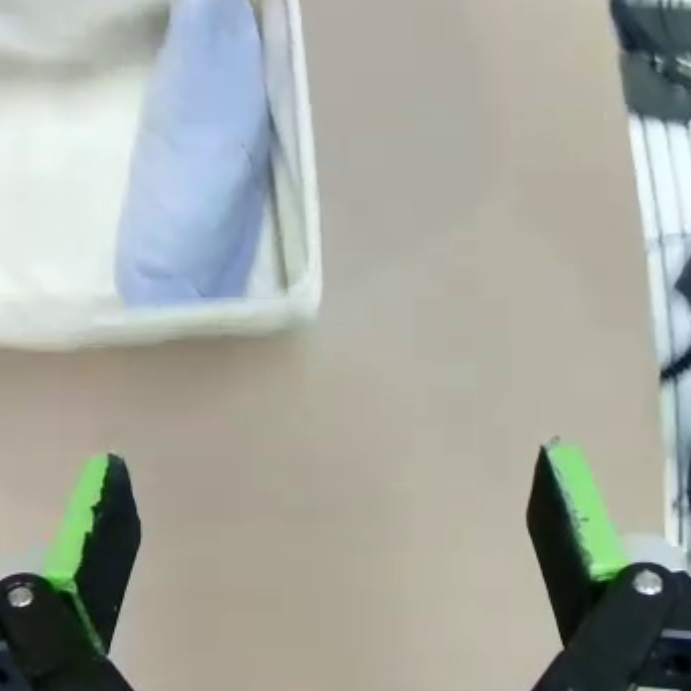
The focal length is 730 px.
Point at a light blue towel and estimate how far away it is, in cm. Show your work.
Pixel: (199, 163)
Endpoints: (144, 113), (270, 136)
Apparent size = √((270 - 144)² + (136 - 113)²) = 128 px
Physical size ≈ 7.9 cm
Distance = focal length · physical size / apparent size = 730 · 7.9 / 128 = 45.1 cm
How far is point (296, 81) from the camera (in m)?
0.410
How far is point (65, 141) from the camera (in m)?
0.523
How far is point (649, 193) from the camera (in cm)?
71.3
